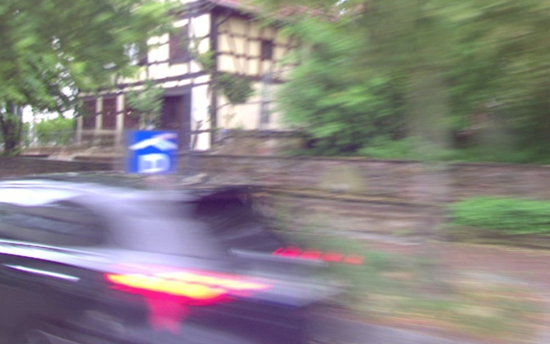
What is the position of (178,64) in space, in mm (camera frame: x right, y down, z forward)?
(-3435, -3673, 19328)

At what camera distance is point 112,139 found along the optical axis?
72.1 ft

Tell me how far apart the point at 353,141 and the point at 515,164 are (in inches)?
128

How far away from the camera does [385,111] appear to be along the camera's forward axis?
1213 centimetres

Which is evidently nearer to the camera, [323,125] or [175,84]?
[323,125]

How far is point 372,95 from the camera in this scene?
38.3 feet

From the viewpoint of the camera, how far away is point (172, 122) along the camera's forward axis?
69.8ft

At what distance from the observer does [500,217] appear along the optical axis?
8.65 meters

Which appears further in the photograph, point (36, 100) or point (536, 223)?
point (36, 100)

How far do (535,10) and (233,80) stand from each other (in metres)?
14.4

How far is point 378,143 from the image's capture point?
12.0 meters

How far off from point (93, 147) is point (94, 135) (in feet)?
1.61

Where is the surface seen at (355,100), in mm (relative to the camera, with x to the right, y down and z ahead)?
(1514, -1340, 10892)

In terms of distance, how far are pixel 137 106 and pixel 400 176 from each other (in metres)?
12.8

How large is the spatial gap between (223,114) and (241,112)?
99cm

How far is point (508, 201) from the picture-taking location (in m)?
9.23

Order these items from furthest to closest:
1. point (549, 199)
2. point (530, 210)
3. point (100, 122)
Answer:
point (100, 122)
point (549, 199)
point (530, 210)

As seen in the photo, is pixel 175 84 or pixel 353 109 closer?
pixel 353 109

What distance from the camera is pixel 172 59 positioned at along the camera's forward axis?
770 inches

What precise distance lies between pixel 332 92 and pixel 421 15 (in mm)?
6849

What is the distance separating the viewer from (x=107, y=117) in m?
22.5

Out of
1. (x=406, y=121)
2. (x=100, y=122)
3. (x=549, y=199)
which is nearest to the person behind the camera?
(x=549, y=199)

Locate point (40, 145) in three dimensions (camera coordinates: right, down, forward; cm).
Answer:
(-1219, -134, 2785)
